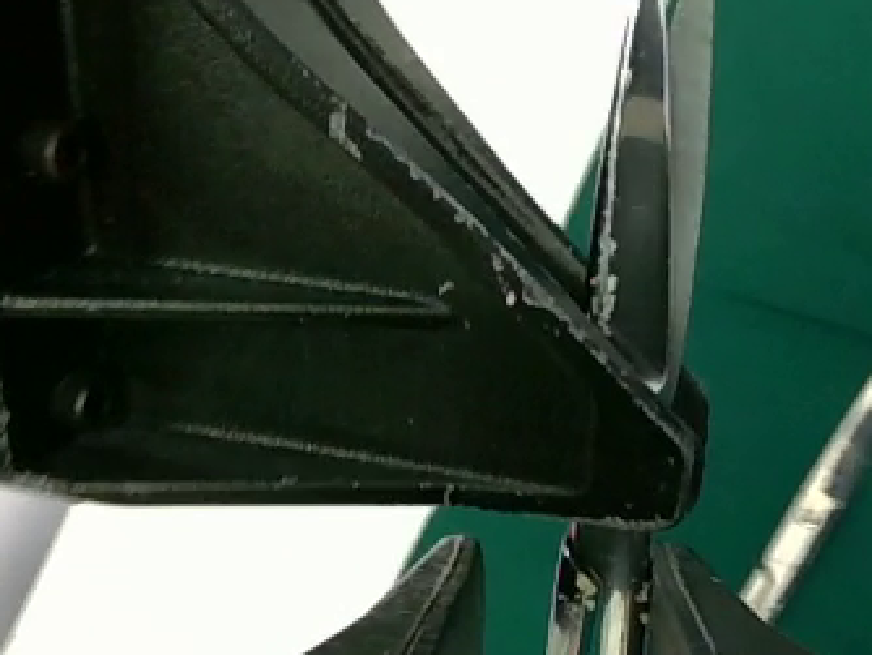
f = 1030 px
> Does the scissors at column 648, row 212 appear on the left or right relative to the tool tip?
right
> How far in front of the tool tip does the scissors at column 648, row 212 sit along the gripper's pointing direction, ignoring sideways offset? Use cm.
1.3 centimetres
